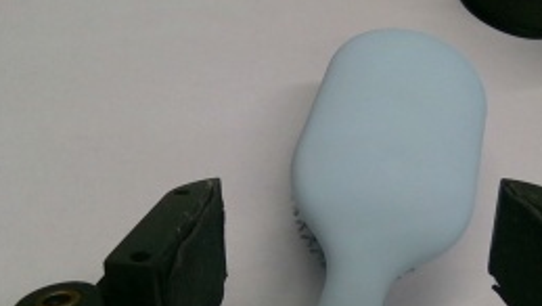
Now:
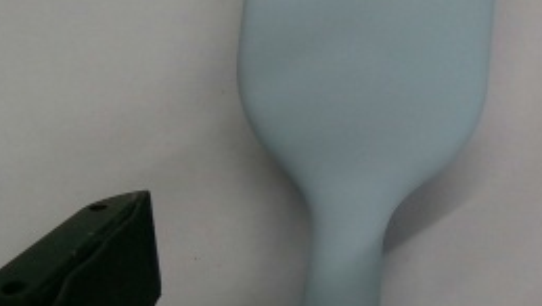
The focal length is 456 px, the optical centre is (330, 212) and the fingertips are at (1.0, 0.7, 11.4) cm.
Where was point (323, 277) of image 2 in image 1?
[335, 296]
